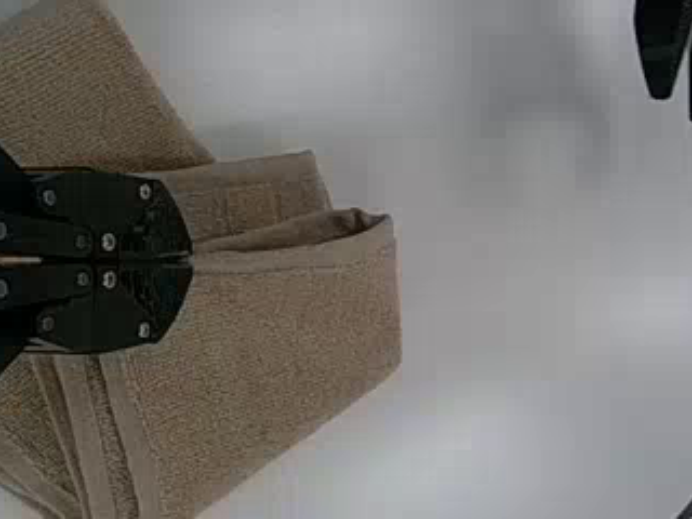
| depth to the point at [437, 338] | 14 in |
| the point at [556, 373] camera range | 16 in |
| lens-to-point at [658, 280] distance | 19 in |
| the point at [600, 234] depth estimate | 17 in |
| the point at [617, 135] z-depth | 18 in |
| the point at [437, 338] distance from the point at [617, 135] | 11 in |
